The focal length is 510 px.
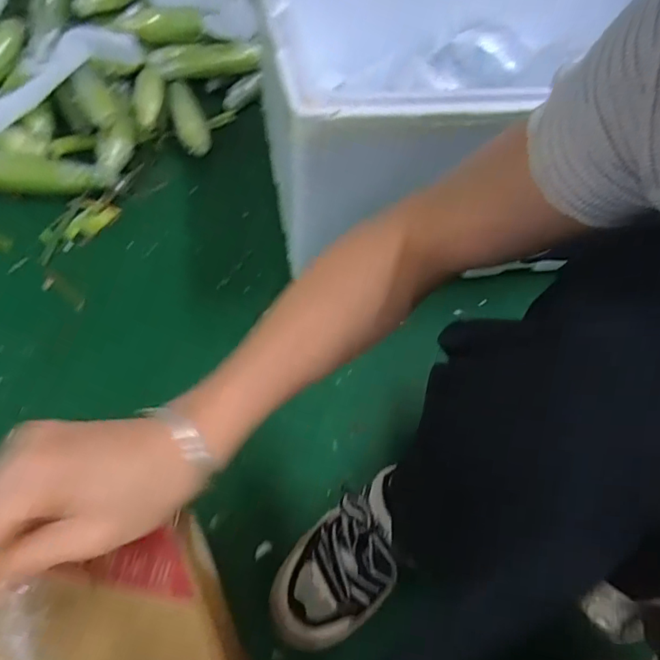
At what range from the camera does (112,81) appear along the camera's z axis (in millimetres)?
909

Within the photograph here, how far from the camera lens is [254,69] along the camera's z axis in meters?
0.932

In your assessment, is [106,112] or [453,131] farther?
[106,112]

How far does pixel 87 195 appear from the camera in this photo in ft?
2.683

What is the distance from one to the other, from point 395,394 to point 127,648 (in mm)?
423

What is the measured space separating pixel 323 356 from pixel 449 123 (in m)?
0.361

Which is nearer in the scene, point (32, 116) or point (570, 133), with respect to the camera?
point (570, 133)

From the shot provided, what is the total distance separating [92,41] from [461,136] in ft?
2.227

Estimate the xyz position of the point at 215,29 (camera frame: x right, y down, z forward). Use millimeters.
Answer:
(-241, -635, 1078)

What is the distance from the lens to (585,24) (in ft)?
2.967

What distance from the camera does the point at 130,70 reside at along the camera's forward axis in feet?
2.965

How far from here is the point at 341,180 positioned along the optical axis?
1.886 feet

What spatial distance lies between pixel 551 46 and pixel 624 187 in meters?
0.724

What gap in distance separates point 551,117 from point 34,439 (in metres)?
0.291

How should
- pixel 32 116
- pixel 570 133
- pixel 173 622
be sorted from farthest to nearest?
pixel 32 116 → pixel 173 622 → pixel 570 133

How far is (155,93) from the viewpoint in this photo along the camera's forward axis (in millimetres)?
917

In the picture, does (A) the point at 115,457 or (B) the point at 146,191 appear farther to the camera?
(B) the point at 146,191

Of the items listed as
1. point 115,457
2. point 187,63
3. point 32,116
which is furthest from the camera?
point 187,63

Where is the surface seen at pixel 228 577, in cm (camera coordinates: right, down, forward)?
(-11.6, 28.2, 58.1)

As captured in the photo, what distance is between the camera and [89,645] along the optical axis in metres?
0.341

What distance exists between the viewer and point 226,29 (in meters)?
1.083

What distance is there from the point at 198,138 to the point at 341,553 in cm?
68.8

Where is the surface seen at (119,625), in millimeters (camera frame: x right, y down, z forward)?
(-145, 203, 351)
